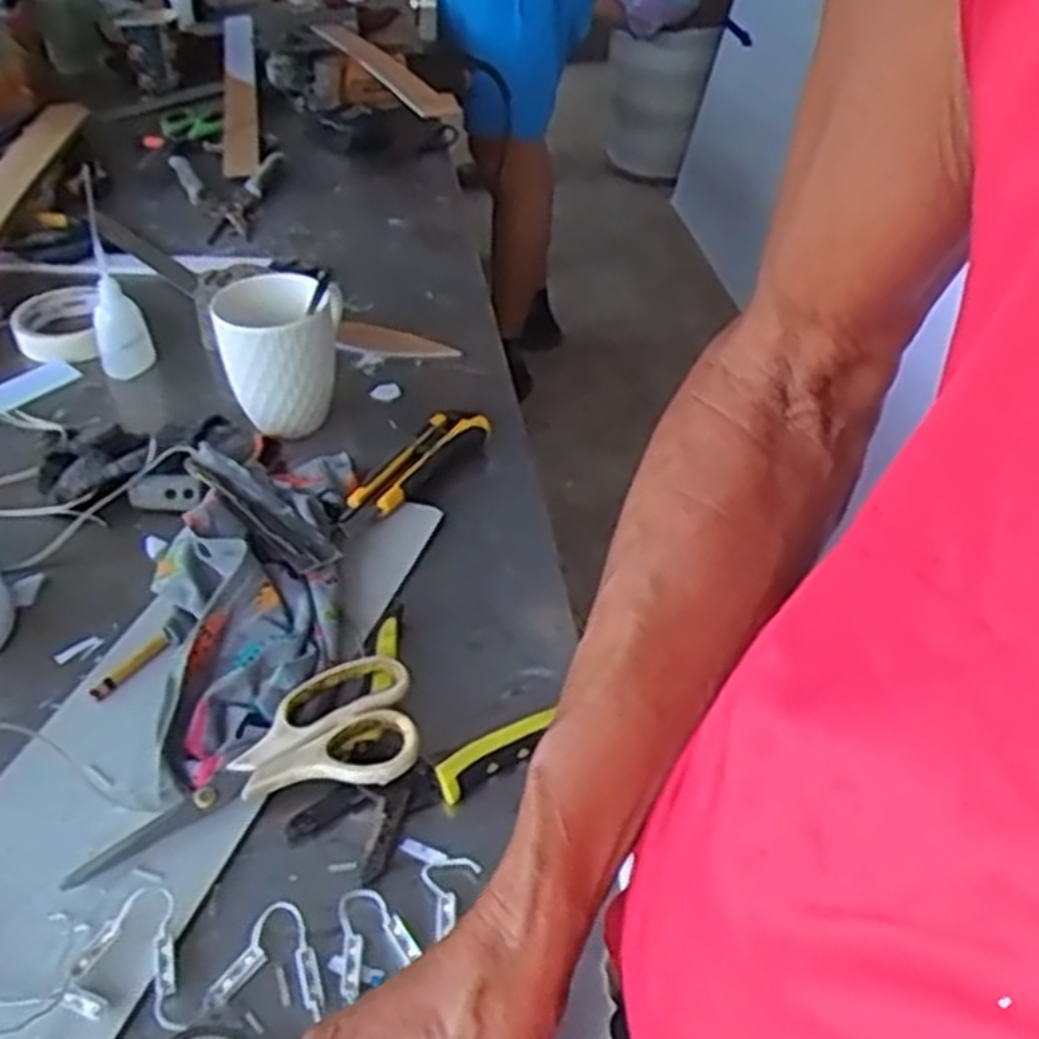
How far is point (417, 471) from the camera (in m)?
0.708
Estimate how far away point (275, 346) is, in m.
0.715
